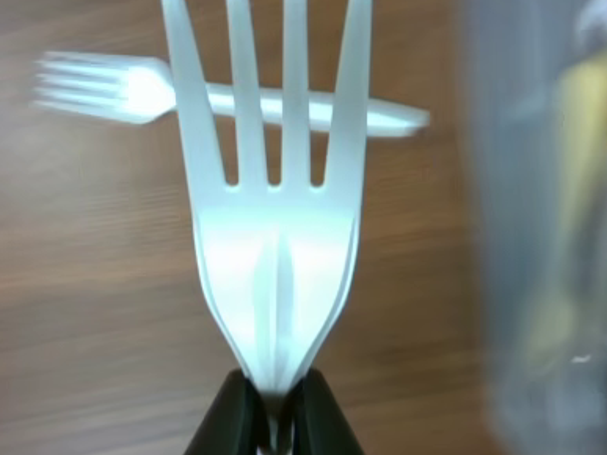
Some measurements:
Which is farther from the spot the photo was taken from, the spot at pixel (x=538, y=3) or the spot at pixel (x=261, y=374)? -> The spot at pixel (x=538, y=3)
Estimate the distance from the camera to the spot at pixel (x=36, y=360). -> Around 266mm
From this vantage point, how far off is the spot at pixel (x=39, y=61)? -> Around 240mm
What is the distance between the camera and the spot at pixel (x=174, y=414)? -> Around 273mm
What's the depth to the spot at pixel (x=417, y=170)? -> Around 251mm
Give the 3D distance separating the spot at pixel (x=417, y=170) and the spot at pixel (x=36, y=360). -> Around 222mm
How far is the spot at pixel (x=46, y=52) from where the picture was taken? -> Around 239mm
